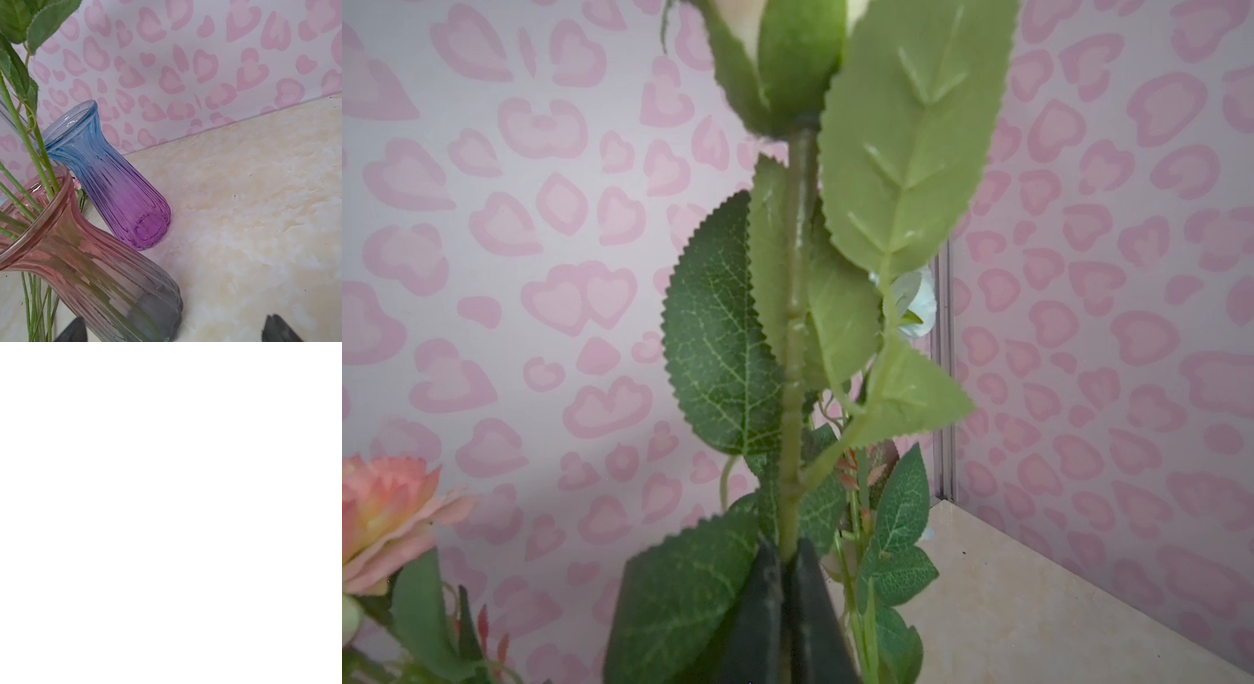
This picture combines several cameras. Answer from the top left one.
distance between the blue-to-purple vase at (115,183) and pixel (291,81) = 0.40 m
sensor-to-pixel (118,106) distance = 0.68 m
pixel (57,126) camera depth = 0.36 m
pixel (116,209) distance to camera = 0.37 m
